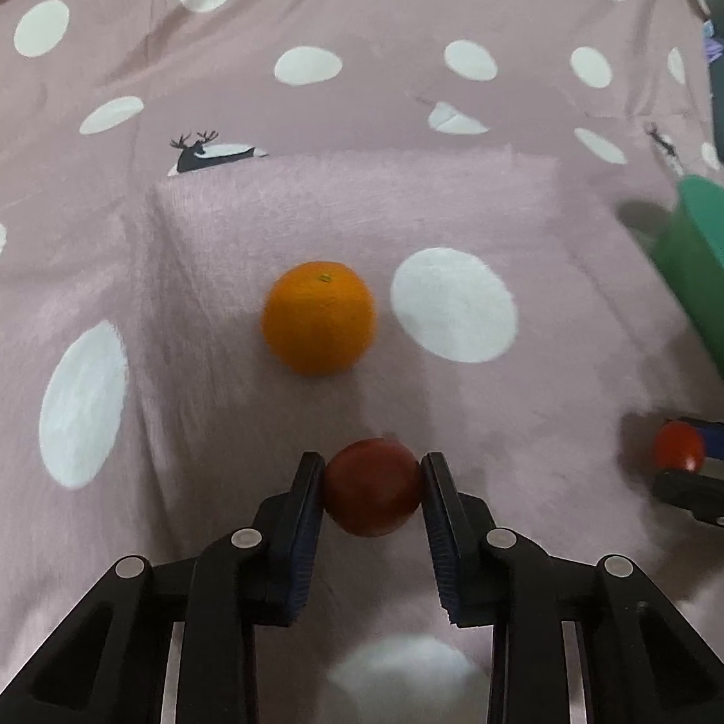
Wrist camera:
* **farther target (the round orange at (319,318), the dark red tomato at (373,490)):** round orange
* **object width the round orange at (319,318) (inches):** 1.8
